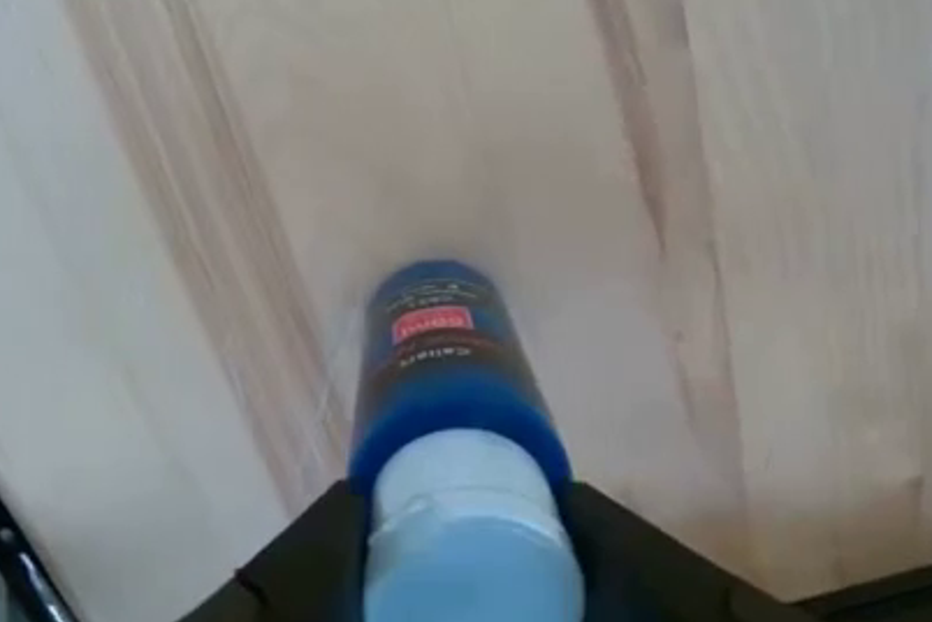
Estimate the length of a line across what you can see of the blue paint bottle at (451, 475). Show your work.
True size ≈ 3.0 cm
Endpoints: (354, 486), (568, 464)
Size in the image = √((568 - 354)² + (486 - 464)²) = 215 px
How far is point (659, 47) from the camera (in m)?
0.154
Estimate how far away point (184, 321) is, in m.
0.176
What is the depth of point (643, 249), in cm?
17.2
